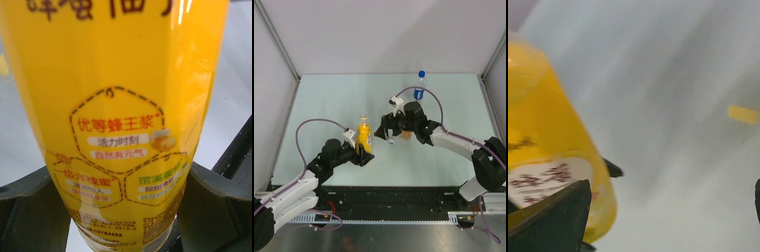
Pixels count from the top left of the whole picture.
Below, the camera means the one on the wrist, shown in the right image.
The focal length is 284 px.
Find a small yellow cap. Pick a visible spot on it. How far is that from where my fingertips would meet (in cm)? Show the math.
Where the fingertips would meet: at (671, 185), depth ≈ 14.9 cm
Small yellow cap: at (743, 114), depth ≈ 29.2 cm
Ahead = object depth - fingertip depth = 29.2 - 14.9 = 14.3 cm
Right of the fingertips ≈ 7.3 cm
Down from the fingertips ≈ -5.7 cm
Straight-line distance = sqrt(ahead^2 + right^2 + down^2) = sqrt(14.3^2 + 7.3^2 + (-5.7)^2) = 17.0 cm
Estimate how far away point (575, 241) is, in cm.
12.6
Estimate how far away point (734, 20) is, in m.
0.314
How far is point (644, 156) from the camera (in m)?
0.345
